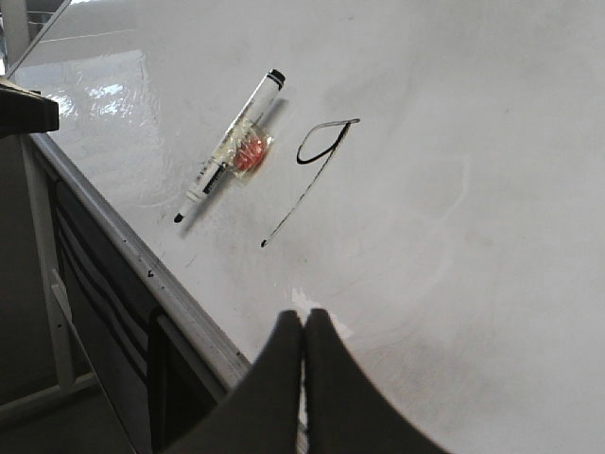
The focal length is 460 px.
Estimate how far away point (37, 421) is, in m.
1.234
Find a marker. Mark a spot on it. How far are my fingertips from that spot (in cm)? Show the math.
Where the fingertips would meet: at (308, 342), depth: about 11.7 cm
Marker: at (240, 150), depth: about 35.1 cm
Forward = object depth - fingertip depth = 35.1 - 11.7 = 23.4 cm
Right of the fingertips: about -5.0 cm
Down from the fingertips: about -8.2 cm
Distance = sqrt(forward^2 + right^2 + down^2) = sqrt(23.4^2 + (-5.0)^2 + (-8.2)^2) = 25.3 cm
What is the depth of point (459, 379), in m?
0.216
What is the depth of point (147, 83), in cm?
52.9
